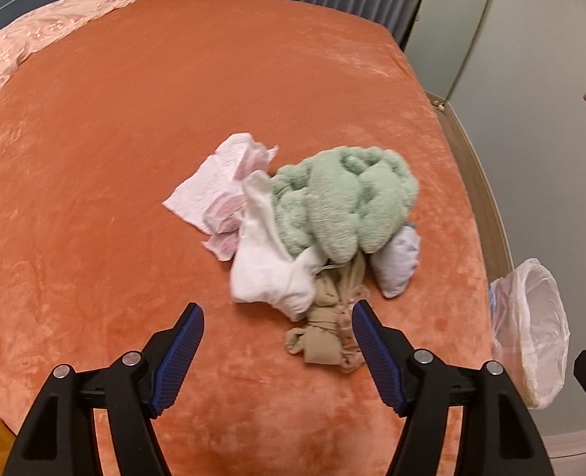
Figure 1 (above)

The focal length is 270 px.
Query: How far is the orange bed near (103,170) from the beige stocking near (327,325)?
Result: ~331 mm
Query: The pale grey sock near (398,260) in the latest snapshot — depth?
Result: ~251 mm
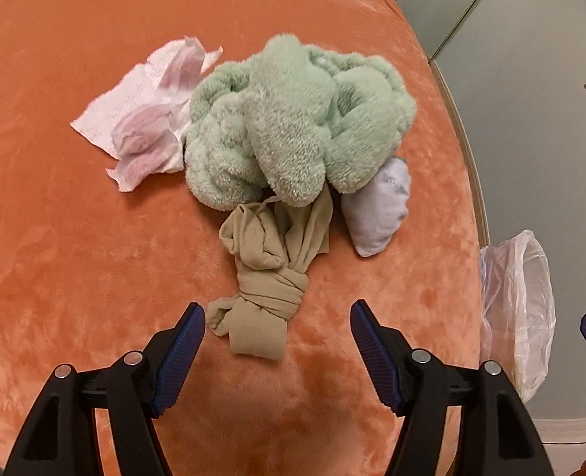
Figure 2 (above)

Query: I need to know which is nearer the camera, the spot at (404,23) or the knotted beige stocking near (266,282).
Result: The knotted beige stocking near (266,282)
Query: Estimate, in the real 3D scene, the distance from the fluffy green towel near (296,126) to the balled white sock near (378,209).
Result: ~94 mm
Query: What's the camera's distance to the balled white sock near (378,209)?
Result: ~175 mm
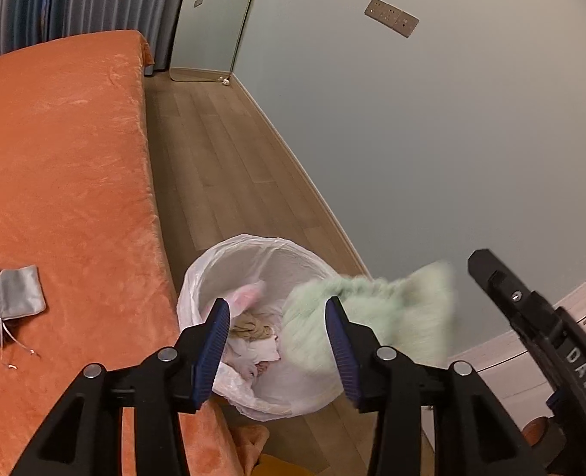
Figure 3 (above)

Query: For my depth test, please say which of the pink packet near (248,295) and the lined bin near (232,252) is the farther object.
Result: The pink packet
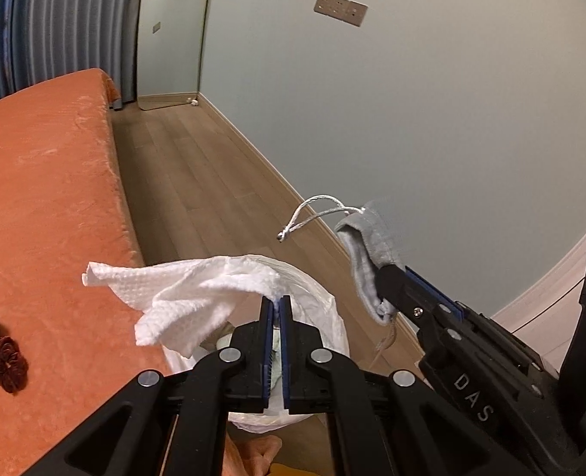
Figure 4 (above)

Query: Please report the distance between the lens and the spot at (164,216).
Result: ~1036 mm
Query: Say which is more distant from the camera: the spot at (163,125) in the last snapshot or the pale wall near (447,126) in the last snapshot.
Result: The spot at (163,125) in the last snapshot
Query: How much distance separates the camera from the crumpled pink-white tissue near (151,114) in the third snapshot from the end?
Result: ~150 mm
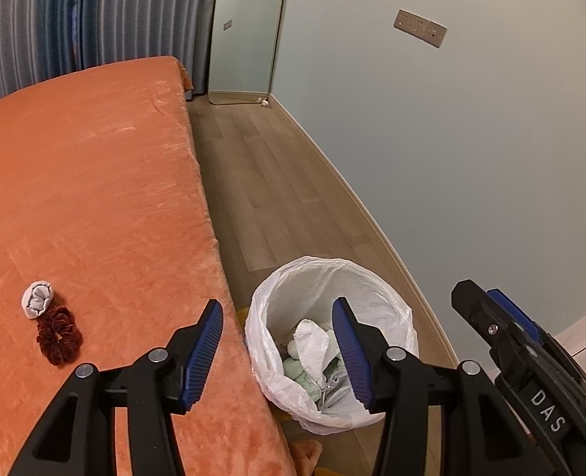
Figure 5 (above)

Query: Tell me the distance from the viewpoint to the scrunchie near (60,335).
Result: ~238 mm
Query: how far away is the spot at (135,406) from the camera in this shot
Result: ~54 mm
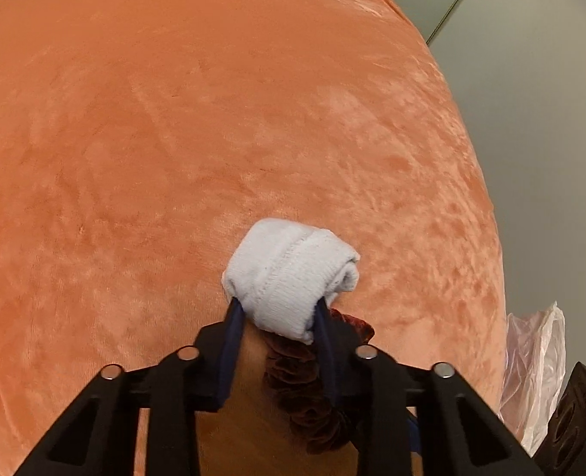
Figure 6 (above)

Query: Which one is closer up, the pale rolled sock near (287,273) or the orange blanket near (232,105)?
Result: The pale rolled sock
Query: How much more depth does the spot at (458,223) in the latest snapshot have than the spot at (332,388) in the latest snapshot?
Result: ~144 mm
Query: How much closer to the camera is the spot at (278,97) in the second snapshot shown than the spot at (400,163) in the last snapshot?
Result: 104 mm
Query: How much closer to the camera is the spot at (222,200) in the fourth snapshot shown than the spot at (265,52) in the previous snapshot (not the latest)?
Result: 453 mm
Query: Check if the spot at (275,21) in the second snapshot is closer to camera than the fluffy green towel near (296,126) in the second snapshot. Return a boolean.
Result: False
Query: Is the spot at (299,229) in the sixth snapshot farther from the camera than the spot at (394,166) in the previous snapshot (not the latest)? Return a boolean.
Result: False
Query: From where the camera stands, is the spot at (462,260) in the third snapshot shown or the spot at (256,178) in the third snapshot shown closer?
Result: The spot at (462,260) in the third snapshot shown
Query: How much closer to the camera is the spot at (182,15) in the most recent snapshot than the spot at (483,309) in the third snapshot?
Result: 498 mm
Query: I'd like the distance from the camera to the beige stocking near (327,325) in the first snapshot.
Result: ~209 mm
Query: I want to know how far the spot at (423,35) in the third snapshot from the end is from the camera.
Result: ~551 mm
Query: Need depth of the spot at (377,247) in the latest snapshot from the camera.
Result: ~174 mm
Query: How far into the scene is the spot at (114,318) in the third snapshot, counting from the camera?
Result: ~268 mm
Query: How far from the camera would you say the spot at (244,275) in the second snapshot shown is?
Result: ~140 mm
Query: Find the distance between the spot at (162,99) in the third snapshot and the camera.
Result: ~1346 mm
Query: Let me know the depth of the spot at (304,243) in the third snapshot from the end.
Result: ~1178 mm
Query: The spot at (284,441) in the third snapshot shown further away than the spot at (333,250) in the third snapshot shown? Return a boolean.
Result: False
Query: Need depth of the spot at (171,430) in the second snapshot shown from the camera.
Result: ~121 mm
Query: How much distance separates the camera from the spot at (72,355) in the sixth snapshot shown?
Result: ~92 mm
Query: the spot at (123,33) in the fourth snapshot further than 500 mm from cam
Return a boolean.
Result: True
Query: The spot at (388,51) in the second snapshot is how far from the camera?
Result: ~348 mm
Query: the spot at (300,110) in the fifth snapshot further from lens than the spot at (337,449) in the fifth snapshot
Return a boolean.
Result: True
